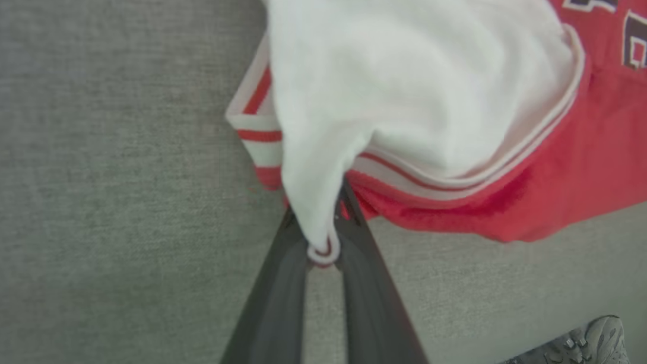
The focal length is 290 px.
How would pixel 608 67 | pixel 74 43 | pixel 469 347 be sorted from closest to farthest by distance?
pixel 74 43 → pixel 608 67 → pixel 469 347

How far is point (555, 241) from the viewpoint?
16.7cm

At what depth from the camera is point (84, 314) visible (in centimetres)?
9.6

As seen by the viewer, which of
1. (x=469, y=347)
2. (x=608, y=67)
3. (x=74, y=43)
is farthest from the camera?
(x=469, y=347)

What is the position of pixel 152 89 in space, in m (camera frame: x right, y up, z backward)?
(-0.055, 0.030, -0.088)

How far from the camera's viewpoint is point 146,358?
10.7 cm

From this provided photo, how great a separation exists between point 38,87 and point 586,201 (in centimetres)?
25.1

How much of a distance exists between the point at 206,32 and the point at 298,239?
0.237 feet

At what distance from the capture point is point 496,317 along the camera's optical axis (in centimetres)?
16.9

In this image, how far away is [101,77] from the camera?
8.3cm

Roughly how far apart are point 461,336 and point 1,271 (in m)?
0.20

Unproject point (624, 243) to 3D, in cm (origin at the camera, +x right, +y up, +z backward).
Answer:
(20.4, -4.2, -19.5)

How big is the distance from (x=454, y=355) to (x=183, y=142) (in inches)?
7.03

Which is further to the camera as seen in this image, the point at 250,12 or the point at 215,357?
the point at 215,357

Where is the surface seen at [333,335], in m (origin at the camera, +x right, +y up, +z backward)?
(0.004, -0.069, -0.134)

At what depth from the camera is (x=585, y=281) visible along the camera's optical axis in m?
0.19

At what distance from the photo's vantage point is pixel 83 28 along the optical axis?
7.9 cm

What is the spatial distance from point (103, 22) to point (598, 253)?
0.924 feet

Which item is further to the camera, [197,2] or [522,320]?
[522,320]

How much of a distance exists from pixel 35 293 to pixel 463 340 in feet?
0.64

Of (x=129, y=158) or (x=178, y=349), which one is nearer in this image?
(x=129, y=158)

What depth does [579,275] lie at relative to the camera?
0.612 feet

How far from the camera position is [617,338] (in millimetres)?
728
